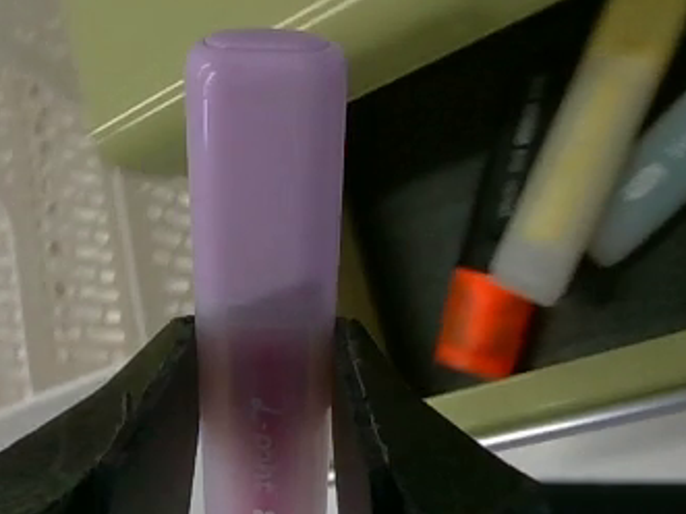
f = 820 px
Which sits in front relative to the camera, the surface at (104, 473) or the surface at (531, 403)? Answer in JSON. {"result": "surface at (104, 473)"}
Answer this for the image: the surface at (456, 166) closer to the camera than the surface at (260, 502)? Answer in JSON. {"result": false}
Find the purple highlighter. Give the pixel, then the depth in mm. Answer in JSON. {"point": [262, 262], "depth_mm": 124}
